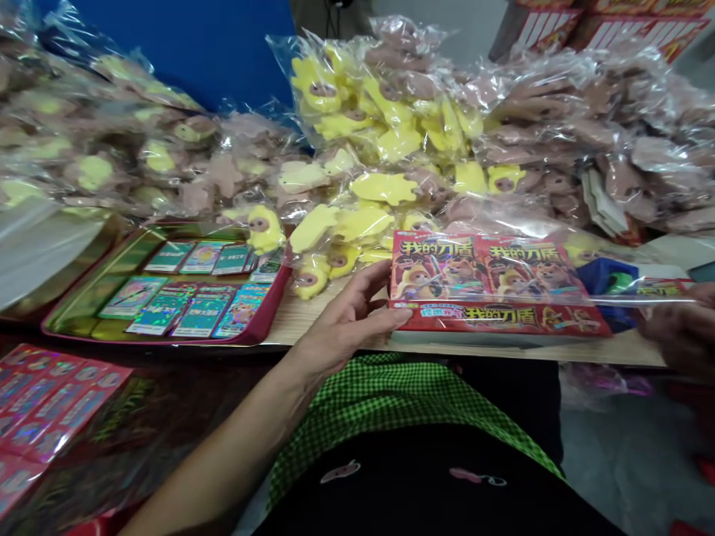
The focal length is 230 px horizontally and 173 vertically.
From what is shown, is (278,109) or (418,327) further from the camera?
(278,109)

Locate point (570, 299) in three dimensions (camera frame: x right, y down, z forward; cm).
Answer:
(21.6, 4.2, 21.2)

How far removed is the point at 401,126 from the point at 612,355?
1.883 feet

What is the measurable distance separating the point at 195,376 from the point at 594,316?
1.889 feet

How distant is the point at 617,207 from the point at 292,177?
58.5 cm

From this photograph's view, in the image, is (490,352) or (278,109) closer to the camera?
(490,352)

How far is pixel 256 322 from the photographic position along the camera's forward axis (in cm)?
33.4

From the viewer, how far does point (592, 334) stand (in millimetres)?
190

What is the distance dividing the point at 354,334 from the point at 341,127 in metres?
0.416

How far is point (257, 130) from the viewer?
0.440 metres

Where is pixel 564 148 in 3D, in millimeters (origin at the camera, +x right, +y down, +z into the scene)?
(380, -291, 386)

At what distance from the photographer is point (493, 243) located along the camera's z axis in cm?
26.4

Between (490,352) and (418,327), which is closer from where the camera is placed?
(418,327)

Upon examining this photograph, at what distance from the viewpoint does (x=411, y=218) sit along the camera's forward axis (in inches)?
15.55

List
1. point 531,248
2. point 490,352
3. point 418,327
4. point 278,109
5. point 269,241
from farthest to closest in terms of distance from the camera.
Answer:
1. point 278,109
2. point 269,241
3. point 490,352
4. point 531,248
5. point 418,327

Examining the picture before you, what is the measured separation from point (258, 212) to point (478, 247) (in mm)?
341

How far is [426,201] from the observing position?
408 millimetres

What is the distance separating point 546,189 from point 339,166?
16.50 inches

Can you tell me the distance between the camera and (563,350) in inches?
12.08

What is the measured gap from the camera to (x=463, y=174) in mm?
411

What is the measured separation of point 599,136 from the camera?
1.085 ft

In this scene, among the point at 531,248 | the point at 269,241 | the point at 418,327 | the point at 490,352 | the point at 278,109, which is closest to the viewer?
the point at 418,327

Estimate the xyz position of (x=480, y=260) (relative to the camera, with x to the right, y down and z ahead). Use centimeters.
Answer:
(13.8, -1.1, 24.8)
